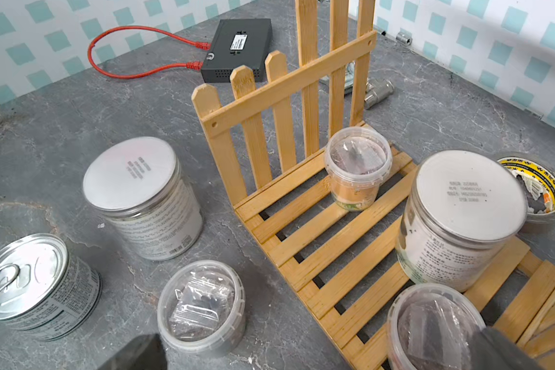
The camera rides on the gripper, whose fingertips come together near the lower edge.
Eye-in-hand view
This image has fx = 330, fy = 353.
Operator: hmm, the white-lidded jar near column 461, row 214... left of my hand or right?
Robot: right
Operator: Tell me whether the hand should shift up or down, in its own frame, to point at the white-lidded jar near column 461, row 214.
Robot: down
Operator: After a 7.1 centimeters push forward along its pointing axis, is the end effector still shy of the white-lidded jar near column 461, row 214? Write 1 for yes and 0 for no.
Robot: 1
